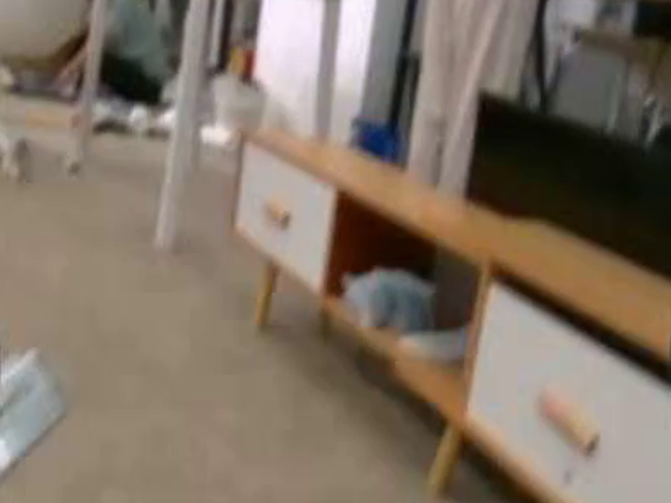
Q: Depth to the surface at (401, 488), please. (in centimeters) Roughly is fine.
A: 162 centimeters
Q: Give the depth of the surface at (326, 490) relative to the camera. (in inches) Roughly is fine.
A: 61 inches
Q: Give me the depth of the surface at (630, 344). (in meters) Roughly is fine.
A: 1.25 meters
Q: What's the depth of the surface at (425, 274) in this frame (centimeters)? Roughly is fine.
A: 192 centimeters
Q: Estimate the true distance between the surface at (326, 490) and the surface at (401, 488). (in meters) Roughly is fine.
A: 0.17 meters
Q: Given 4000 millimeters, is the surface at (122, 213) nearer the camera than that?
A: Yes
